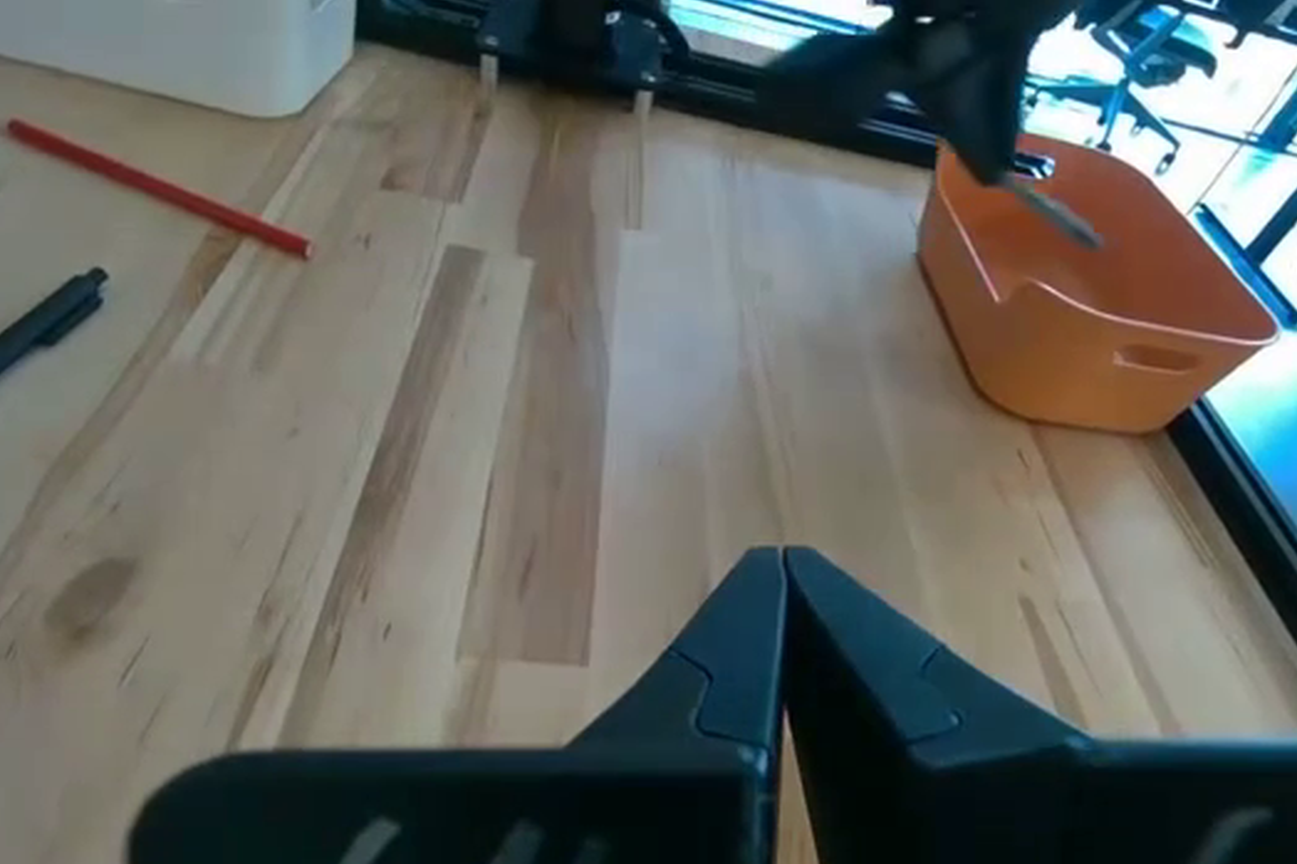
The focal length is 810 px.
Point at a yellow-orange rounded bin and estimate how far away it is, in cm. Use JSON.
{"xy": [1102, 330], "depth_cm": 37.3}
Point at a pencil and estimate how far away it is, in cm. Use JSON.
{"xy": [40, 139], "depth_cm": 37.6}
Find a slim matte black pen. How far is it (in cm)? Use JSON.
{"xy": [73, 300], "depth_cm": 30.9}
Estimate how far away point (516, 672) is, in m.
0.259
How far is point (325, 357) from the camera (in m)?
0.333
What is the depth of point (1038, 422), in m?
0.429
